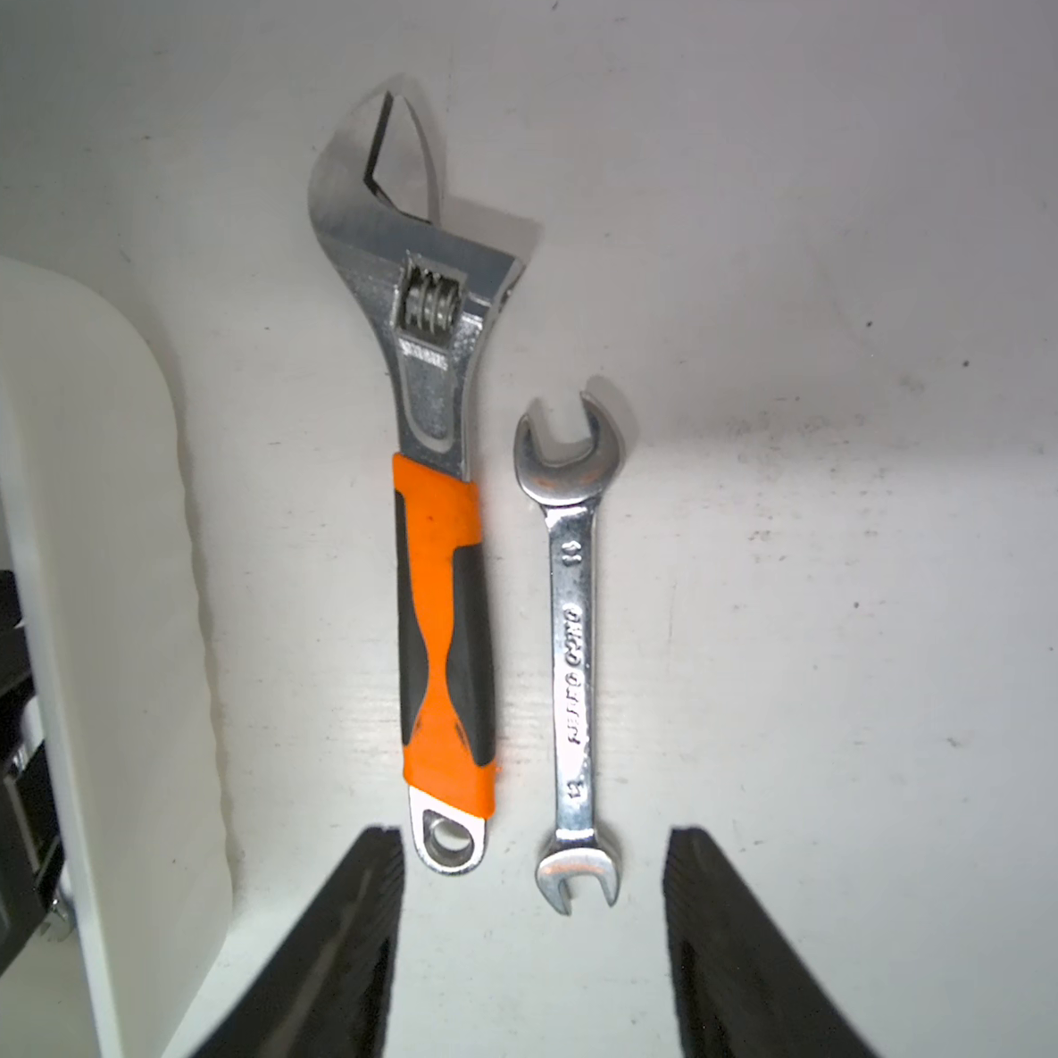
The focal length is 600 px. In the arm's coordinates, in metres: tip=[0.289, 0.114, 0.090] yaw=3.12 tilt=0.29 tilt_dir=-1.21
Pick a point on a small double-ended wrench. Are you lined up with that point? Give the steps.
Small double-ended wrench: at (573, 637)
Going straight down, the gripper lands at: (553, 649)
Error right in the picture ≈ 0.006 m
Error up in the picture ≈ 0.004 m
Picture right, in the arm's axes = (cos(yaw), sin(yaw)) = (cos(3.12), sin(3.12)) = (-1.000, 0.022)
Picture up, in the arm's axes = (-sin(yaw), cos(yaw)) = (-0.022, -1.000)
Move = error right × picture right + error up × picture up = 0.006 × (-1.000, 0.022) + 0.004 × (-0.022, -1.000) = (-0.006, -0.004) m
Goal = tip + move = (0.289, 0.114) + (-0.006, -0.004) = (0.283, 0.110) m
Length of the move = √((-0.006)² + (-0.004)²) = 0.007 m
Lined up (within 0.02 m)? 0.007 < 0.02, so yes
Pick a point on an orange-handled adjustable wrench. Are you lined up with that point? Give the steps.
Orange-handled adjustable wrench: at (439, 590)
Going straight down, the gripper lands at: (553, 649)
Error right in the picture ≈ -0.030 m
Error up in the picture ≈ 0.019 m
Picture right, in the arm's axes = (cos(yaw), sin(yaw)) = (cos(3.12), sin(3.12)) = (-1.000, 0.022)
Picture up, in the arm's axes = (-sin(yaw), cos(yaw)) = (-0.022, -1.000)
Move = error right × picture right + error up × picture up = -0.030 × (-1.000, 0.022) + 0.019 × (-0.022, -1.000) = (0.030, -0.020) m
Goal = tip + move = (0.289, 0.114) + (0.030, -0.020) = (0.319, 0.094) m
Length of the move = √(0.030² + (-0.020)²) = 0.036 m
Lined up (within 0.02 m)? 0.036 ≥ 0.02, so no
